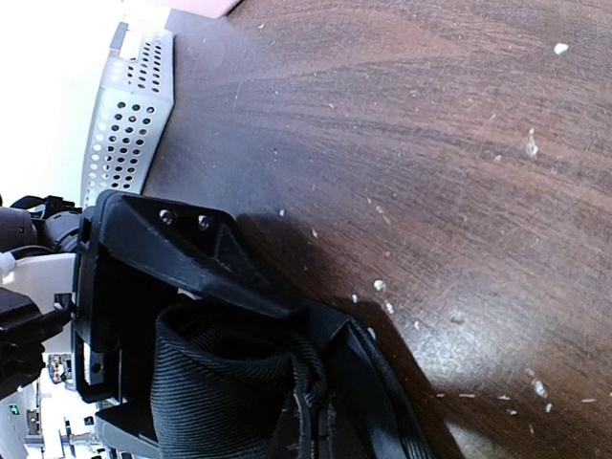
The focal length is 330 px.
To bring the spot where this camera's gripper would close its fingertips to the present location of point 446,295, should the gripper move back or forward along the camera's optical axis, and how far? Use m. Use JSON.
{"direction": "back", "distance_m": 0.019}

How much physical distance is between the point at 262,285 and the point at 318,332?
24mm

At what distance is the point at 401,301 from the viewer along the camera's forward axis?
3.27 inches

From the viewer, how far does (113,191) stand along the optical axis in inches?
4.35

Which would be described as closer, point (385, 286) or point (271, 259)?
point (385, 286)

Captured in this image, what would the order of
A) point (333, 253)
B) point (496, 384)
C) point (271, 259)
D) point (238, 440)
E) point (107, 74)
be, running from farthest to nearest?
point (107, 74) > point (271, 259) > point (333, 253) > point (238, 440) > point (496, 384)

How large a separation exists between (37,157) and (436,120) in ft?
2.471

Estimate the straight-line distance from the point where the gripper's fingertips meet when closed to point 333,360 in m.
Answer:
0.015

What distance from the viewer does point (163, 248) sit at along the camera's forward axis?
101mm

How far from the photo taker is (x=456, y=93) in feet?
0.241

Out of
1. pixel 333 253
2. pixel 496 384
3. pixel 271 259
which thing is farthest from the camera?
pixel 271 259

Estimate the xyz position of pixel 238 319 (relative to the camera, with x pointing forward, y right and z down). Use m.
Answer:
(0.104, -0.024, 0.031)

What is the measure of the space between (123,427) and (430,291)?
13.6 centimetres

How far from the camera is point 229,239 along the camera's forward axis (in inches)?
5.45

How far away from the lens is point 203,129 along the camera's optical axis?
0.214 m

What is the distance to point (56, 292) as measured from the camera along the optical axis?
0.411 ft

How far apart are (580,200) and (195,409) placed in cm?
10.8

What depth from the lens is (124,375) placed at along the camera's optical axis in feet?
0.418

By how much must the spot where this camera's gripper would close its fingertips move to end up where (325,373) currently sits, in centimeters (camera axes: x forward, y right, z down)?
(-0.1, 0.3, -1.1)

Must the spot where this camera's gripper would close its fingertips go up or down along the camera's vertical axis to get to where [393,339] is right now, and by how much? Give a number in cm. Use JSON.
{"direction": "up", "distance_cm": 2.4}

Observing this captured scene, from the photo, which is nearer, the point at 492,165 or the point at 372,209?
the point at 492,165

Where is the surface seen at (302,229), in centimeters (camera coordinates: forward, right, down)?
(11.8, -0.3, 0.1)

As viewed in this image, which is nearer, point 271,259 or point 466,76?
point 466,76

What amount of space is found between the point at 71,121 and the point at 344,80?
0.671 meters

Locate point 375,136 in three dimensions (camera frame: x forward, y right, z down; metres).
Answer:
(0.094, 0.019, -0.028)

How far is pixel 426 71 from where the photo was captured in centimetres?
8.0
